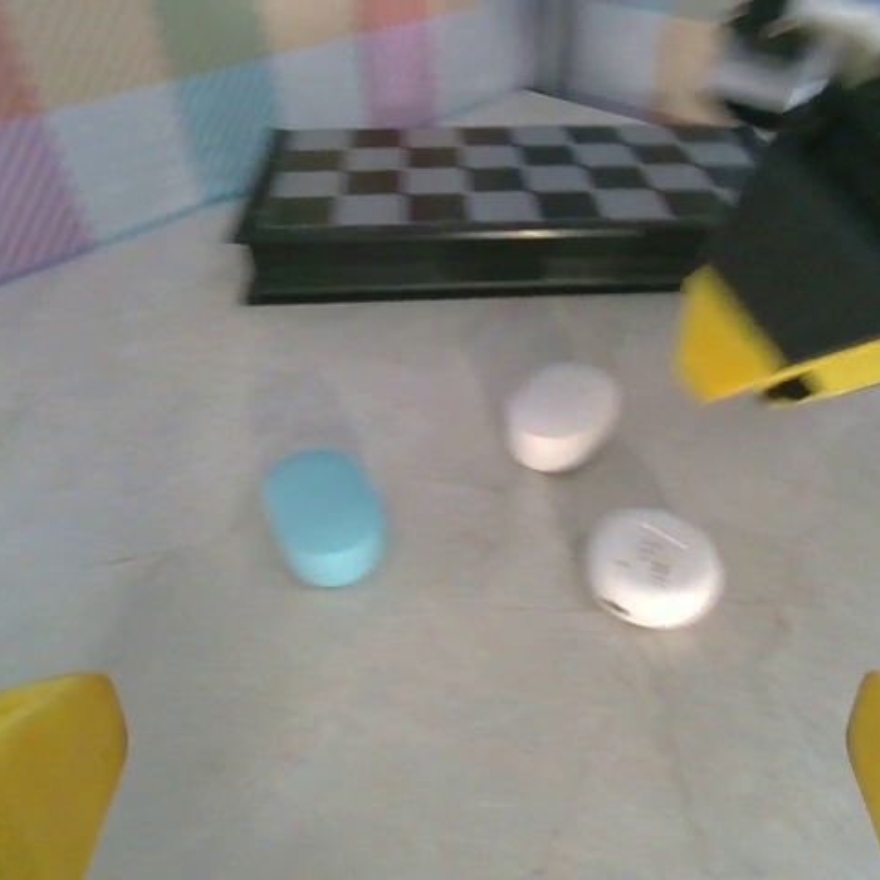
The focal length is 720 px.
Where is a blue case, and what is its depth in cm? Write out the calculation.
Position in the image: (321, 519)
Opposite edges: (277, 538), (379, 495)
Apparent size = √((379 − 277)² + (538 − 495)²) = 111 px
Actual size ≈ 4.1 cm
Distance = focal length × actual size ÷ apparent size = 720 × 4.1 ÷ 111 = 26.6 cm
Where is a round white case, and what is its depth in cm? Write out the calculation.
Position in the image: (655, 567)
Opposite edges: (585, 568), (723, 568)
Apparent size = 723 − 585 = 138 px
Actual size ≈ 5.0 cm
Distance = focal length × actual size ÷ apparent size = 720 × 5.0 ÷ 138 = 26.1 cm
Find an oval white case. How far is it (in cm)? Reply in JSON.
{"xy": [561, 415], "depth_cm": 31.4}
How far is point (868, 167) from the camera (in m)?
0.17
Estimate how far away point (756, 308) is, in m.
0.18
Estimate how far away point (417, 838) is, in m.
0.21
